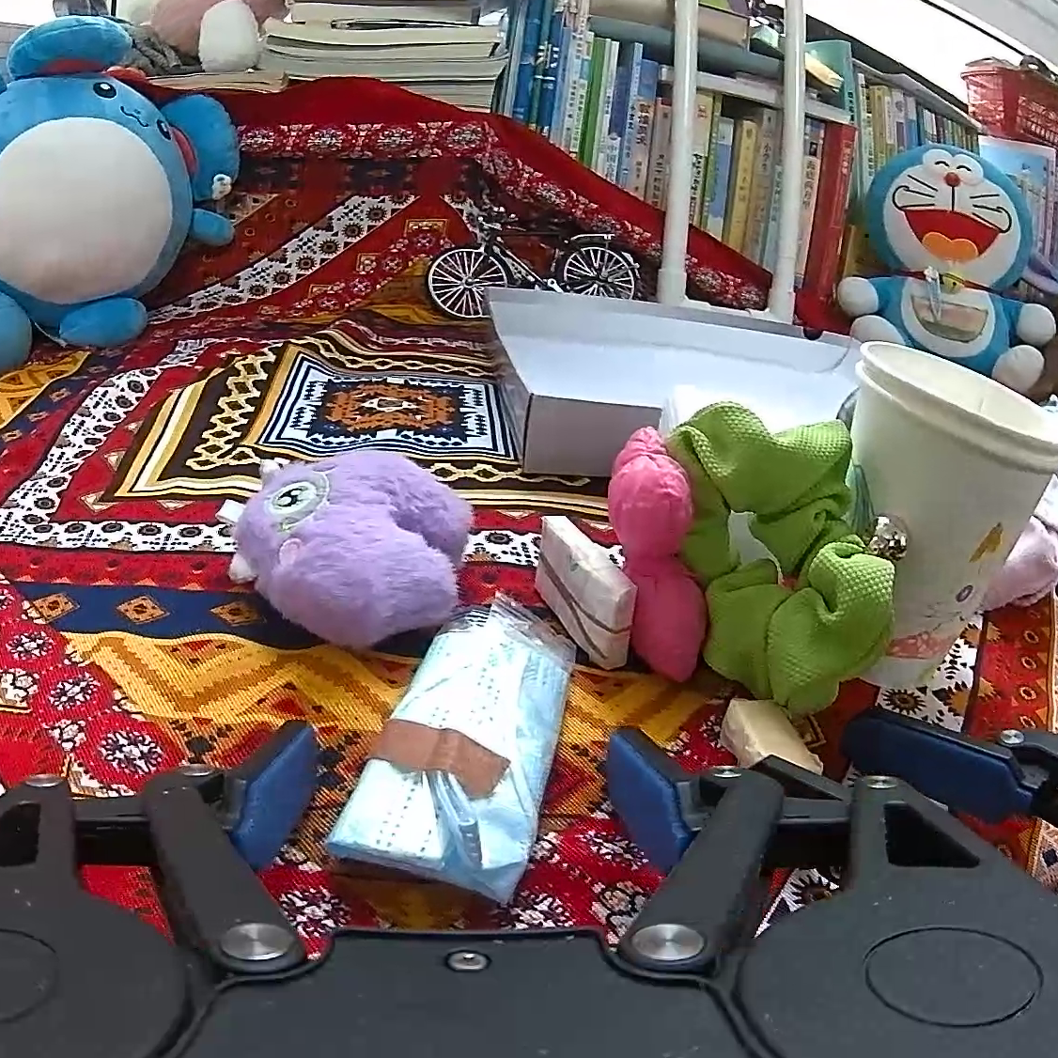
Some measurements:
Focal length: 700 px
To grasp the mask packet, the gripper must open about 0.04 metres.
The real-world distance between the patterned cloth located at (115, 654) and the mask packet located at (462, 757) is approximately 0.11 metres.
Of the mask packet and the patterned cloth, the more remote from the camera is the patterned cloth.
